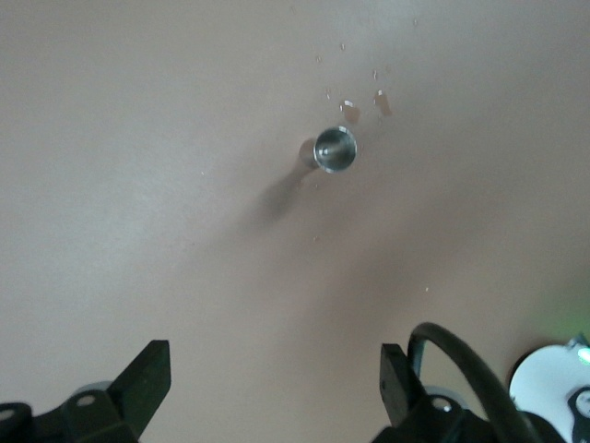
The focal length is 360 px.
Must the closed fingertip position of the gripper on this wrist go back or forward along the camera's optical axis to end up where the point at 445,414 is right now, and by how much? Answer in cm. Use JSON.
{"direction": "back", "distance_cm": 6.6}

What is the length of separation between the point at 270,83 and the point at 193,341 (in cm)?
38.0

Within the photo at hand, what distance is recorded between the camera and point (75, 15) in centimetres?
43.0

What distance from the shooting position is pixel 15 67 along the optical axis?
429mm

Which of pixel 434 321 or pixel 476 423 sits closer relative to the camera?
pixel 476 423

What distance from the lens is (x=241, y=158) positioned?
0.488m

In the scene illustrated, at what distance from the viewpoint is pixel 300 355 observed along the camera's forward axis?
0.549m

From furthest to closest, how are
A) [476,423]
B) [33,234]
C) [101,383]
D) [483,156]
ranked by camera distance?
[483,156]
[101,383]
[33,234]
[476,423]

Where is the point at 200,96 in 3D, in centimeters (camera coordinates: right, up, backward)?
(-12.8, 16.9, -46.7)

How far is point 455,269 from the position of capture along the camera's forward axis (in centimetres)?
56.8

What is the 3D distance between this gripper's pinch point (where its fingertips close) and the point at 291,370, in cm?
41.8

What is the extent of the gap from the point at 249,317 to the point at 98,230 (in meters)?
0.240

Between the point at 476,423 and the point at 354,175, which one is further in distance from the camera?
the point at 354,175

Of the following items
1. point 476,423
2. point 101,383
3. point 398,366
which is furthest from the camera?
point 101,383

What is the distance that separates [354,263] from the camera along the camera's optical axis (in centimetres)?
53.9

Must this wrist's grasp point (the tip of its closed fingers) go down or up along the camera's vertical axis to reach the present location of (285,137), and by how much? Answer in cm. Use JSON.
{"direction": "up", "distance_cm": 18.4}

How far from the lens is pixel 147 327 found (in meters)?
0.504

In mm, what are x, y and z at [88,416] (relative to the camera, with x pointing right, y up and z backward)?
(-58, -52, -97)

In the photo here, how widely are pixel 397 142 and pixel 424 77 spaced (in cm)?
9.9

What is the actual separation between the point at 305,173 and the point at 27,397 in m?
0.496

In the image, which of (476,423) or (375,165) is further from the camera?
(375,165)

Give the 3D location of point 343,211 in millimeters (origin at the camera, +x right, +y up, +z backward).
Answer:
(66, 20, -523)

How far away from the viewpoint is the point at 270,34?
1.540 ft

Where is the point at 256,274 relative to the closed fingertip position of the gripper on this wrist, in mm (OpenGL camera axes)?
(-49, -8, -353)

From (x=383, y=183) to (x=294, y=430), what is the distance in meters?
0.413

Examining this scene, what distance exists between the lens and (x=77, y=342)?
49.1cm

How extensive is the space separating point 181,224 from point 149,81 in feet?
0.619
